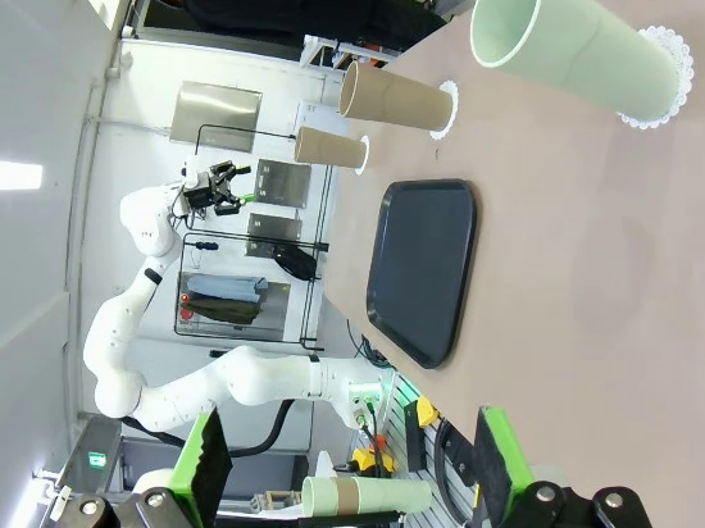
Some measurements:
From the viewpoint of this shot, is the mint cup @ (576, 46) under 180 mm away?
No.
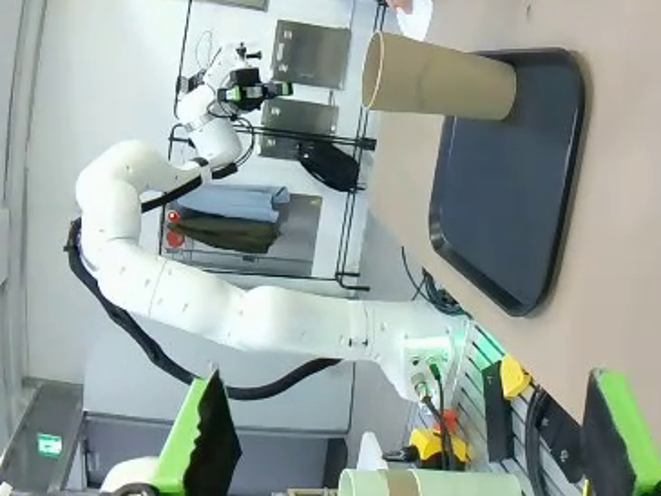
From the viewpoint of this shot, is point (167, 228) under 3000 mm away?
No.
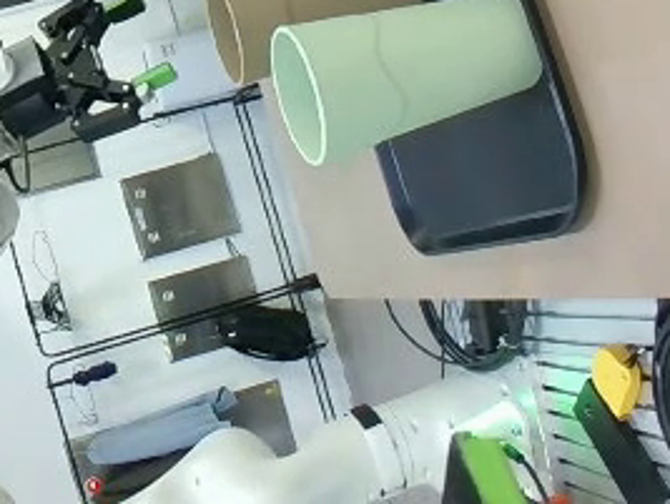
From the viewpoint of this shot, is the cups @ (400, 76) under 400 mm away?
No.
